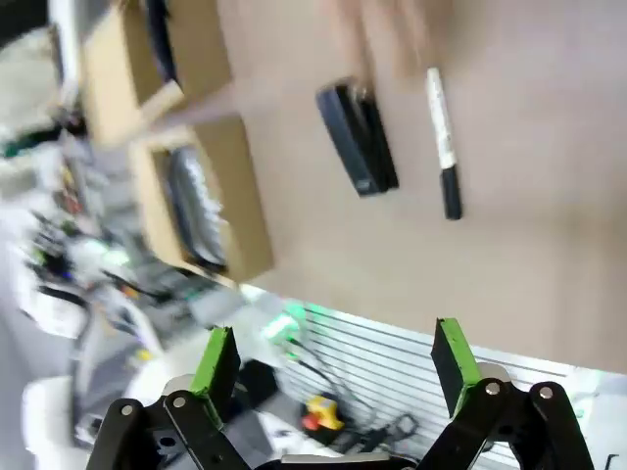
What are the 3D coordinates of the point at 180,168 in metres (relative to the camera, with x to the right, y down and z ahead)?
(-0.219, -0.121, 0.552)

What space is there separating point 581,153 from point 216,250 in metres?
0.523

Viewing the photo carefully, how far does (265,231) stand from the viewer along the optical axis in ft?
1.807

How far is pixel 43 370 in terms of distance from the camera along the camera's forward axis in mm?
4059

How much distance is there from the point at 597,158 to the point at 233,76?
1.514 feet

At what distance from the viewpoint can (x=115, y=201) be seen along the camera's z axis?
2506 mm

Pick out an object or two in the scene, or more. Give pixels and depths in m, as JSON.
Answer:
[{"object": "stapler", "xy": [357, 152], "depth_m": 0.324}]

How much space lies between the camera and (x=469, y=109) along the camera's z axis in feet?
0.896

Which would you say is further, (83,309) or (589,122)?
(83,309)

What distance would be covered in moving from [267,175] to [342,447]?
74.2 centimetres

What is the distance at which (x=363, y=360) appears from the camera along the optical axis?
737 mm

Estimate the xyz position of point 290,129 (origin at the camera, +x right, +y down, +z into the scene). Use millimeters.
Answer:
(-29, -143, 435)

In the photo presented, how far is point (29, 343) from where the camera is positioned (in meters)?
4.001

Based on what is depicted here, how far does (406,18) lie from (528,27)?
4.51 inches

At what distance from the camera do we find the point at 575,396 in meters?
0.365

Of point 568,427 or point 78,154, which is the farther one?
point 78,154

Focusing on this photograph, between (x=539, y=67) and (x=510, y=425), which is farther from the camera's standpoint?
(x=539, y=67)

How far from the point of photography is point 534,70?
22.0cm
